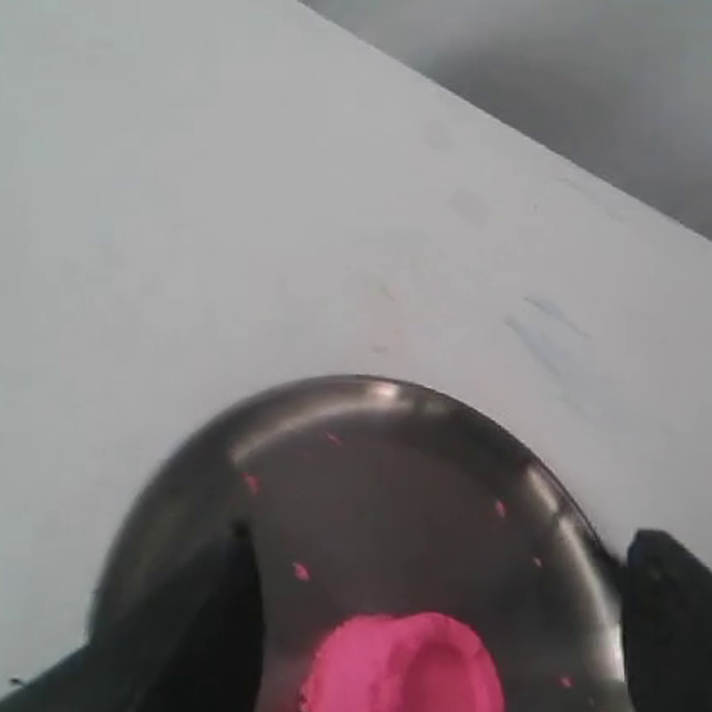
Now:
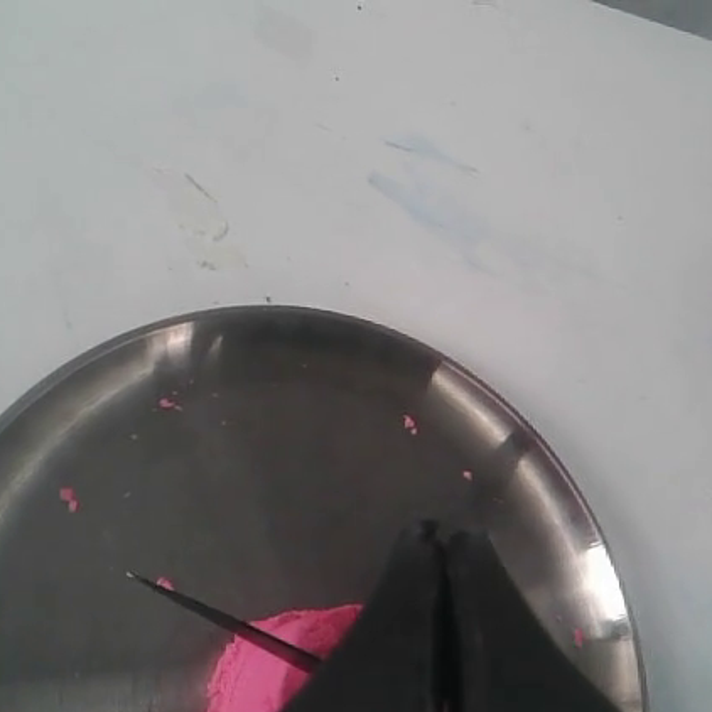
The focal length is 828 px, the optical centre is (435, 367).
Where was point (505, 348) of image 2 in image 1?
[587, 480]
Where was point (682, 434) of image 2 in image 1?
out of view
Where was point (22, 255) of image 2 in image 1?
[259, 306]
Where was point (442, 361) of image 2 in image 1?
[539, 471]
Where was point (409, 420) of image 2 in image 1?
[500, 507]
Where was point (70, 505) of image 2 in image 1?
[252, 489]
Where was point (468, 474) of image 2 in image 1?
[537, 561]
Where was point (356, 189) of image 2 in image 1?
[496, 326]
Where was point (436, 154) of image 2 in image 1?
[561, 317]
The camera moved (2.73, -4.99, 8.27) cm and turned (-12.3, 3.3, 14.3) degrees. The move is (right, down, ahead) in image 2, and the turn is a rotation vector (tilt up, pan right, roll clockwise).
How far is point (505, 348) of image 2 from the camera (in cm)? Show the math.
In image 1: (587, 480)
Lens distortion: small
Corrected for the turn = (587, 480) rotated by (12.3, -3.3, -14.3) degrees = (539, 268)
Disparity in y = 268 - 348 = -80 px
Pixels from centre = 268 - 367 = -99 px
Depth = (focal length × move down - pixels from centre × move ahead) / disparity = (828 × (-4.99) - (-99) × 8.27) / (-80) = (-4131.72 - (-818.73)) / (-80) = -3312.99 / (-80) = 41.4 cm
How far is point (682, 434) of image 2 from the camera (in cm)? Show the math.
In image 1: out of view, so can't triangulate
Depth by eye ≈ 44.6 cm
